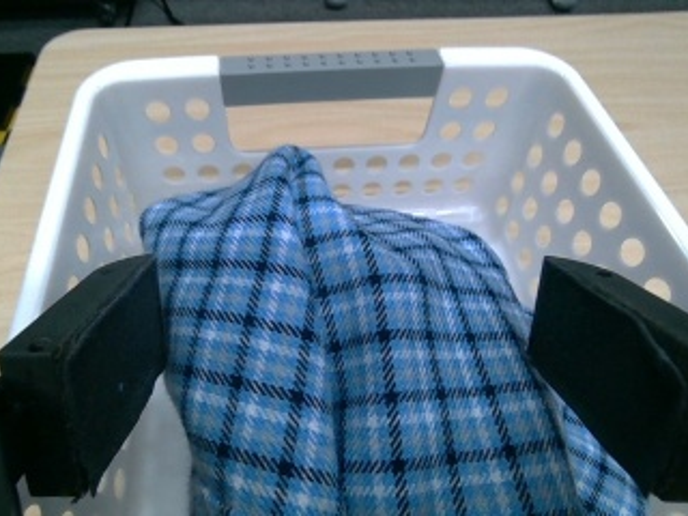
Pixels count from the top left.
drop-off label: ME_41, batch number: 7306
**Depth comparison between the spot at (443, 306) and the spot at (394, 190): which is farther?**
The spot at (394, 190)

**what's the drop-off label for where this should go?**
the drop-off label is ME_41.

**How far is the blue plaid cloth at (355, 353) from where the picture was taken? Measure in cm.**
8.6 cm

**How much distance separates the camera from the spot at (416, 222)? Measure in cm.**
12.2 cm

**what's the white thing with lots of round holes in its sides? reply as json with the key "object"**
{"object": "basket"}

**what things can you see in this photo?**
a white plastic basket with a gray handle grip, a blue plaid cloth, a light wood surface and two black gripper fingers.

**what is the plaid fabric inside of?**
the plaid fabric is inside the white basket.

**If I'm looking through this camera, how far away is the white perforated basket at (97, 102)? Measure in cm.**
14.7 cm

